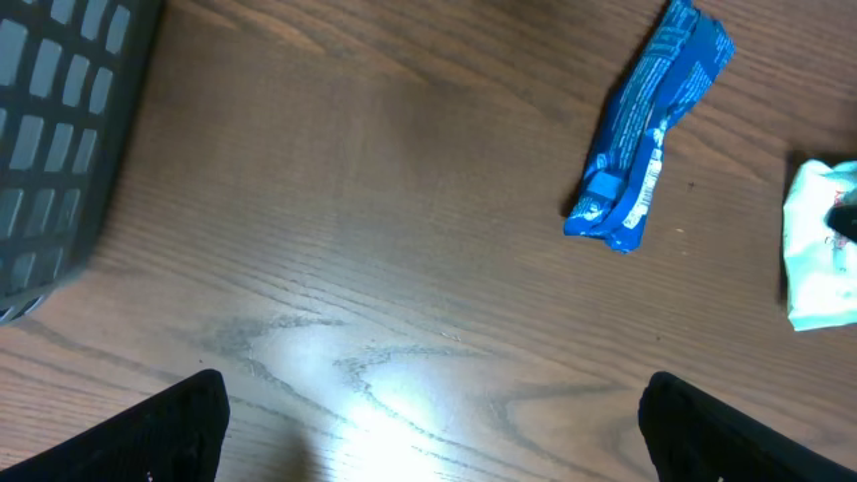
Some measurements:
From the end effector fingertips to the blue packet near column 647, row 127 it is 27 centimeters.
